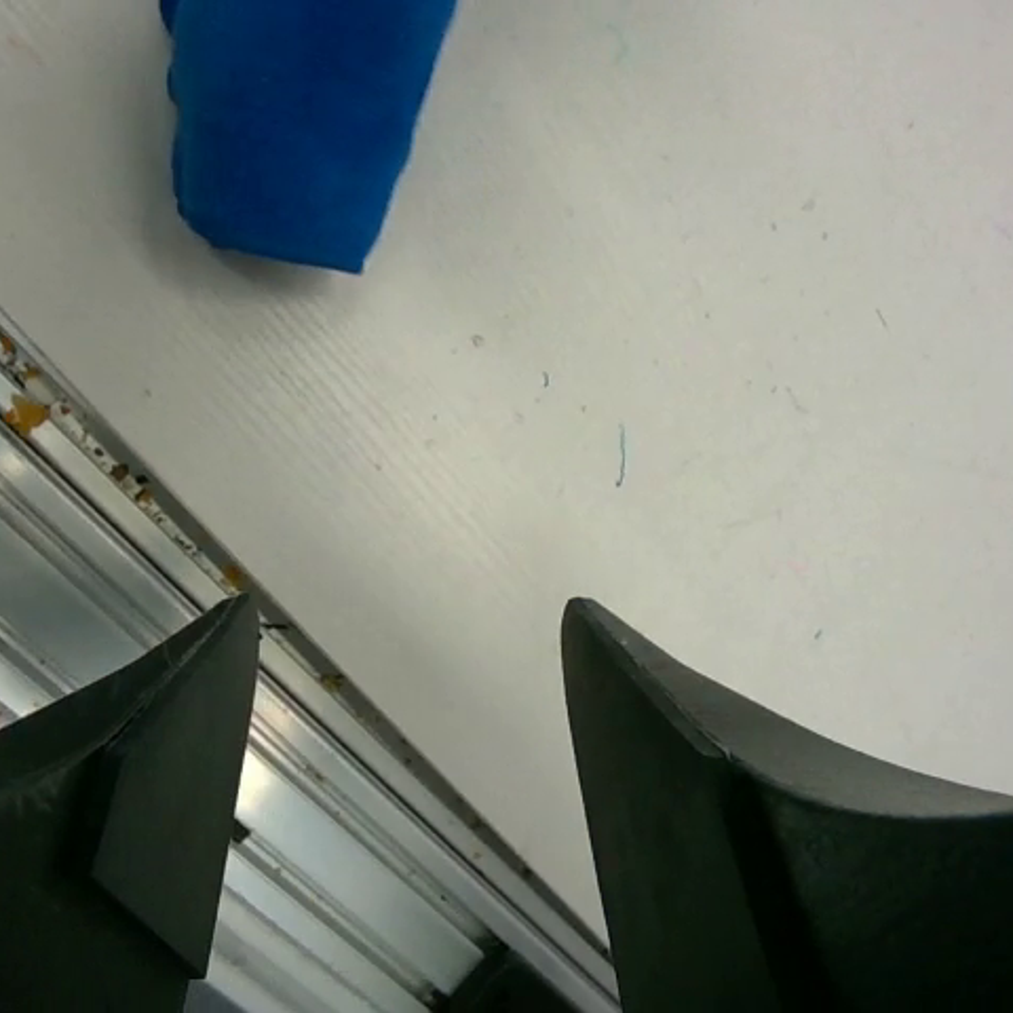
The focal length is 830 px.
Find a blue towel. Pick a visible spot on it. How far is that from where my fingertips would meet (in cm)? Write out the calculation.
Where the fingertips would meet: at (408, 619), depth ≈ 14.9 cm
Blue towel: at (298, 93), depth ≈ 20.6 cm
Forward = object depth − fingertip depth = 20.6 − 14.9 = 5.7 cm
Right of the fingertips ≈ -2.8 cm
Down from the fingertips ≈ -12.4 cm
Straight-line distance = √(forward² + right² + down²) = √(5.7² + (-2.8)² + (-12.4)²) = 13.9 cm
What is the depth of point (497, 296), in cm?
29.7
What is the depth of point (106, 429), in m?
0.259
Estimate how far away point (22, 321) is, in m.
0.246
